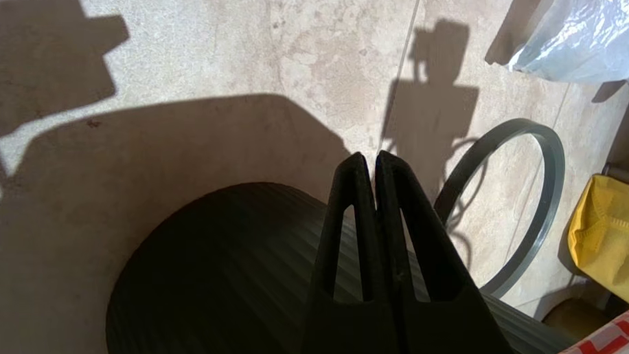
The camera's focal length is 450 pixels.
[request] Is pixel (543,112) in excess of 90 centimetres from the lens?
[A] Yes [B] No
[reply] B
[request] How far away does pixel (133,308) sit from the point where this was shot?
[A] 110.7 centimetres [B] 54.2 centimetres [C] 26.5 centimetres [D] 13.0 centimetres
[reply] C
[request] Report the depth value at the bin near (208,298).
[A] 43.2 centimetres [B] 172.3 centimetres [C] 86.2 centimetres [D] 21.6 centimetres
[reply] D
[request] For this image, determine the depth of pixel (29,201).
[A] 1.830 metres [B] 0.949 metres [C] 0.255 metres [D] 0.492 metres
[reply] C
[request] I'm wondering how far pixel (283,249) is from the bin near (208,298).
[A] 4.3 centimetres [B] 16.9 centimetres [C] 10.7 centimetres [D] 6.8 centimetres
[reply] A
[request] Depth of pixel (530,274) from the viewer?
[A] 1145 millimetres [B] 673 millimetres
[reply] B
